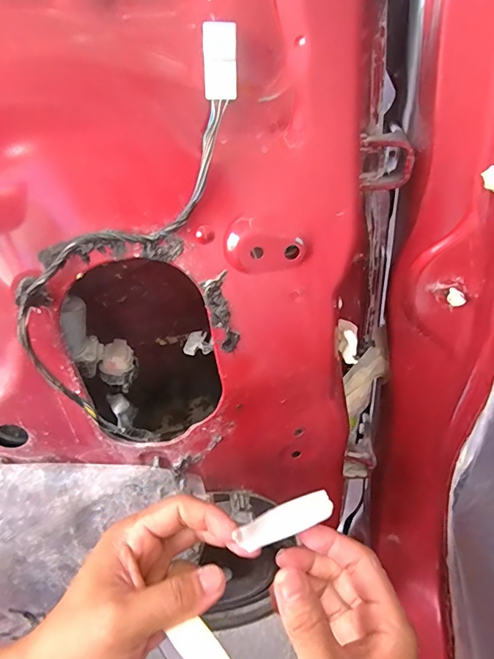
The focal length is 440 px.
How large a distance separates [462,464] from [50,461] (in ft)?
1.258

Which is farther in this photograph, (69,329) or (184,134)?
(69,329)

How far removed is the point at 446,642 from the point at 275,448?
30.3 centimetres

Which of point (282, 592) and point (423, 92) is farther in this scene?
point (423, 92)

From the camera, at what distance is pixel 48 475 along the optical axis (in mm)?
348

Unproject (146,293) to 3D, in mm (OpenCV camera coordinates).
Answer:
(-92, -33, 403)

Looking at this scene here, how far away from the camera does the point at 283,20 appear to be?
0.777ft

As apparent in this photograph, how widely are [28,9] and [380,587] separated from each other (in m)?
0.377

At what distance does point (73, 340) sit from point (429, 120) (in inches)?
11.89

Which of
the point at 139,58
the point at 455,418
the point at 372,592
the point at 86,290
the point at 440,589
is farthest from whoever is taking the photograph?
the point at 440,589

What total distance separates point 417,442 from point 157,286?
0.332 m

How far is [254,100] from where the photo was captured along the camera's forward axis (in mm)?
252

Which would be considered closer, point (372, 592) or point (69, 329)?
point (372, 592)

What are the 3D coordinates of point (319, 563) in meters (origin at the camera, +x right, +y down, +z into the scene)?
(0.051, 0.163, 0.305)

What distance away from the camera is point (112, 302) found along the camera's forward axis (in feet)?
1.315

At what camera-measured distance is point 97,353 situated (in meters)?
0.328

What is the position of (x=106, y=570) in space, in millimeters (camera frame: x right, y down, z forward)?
(-86, 147, 268)

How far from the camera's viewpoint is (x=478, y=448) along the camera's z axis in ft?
1.299

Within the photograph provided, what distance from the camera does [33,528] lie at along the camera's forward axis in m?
0.351

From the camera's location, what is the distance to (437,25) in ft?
0.946

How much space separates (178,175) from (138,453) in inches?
8.73

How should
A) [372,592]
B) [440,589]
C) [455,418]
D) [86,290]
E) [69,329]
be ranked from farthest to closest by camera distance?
1. [440,589]
2. [455,418]
3. [86,290]
4. [69,329]
5. [372,592]

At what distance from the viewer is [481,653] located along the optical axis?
38.3 centimetres
